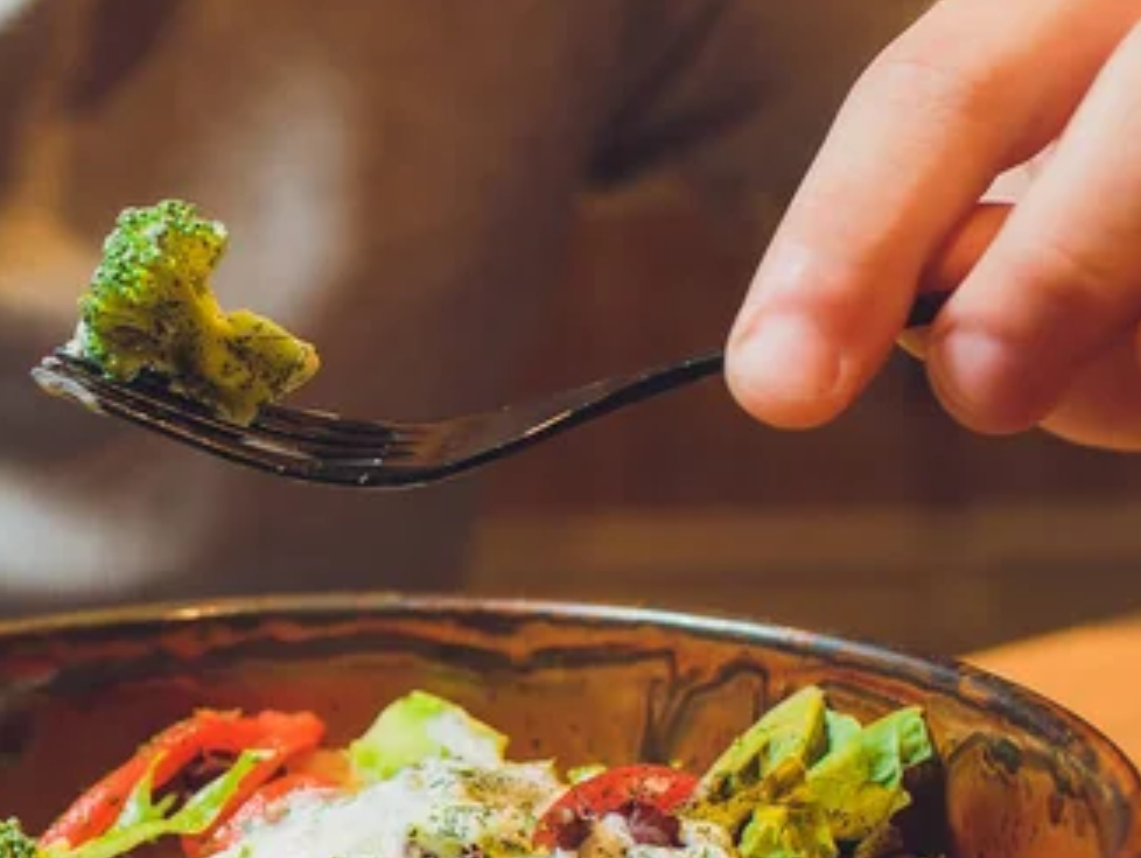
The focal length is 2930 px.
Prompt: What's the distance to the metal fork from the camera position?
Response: 0.423 m

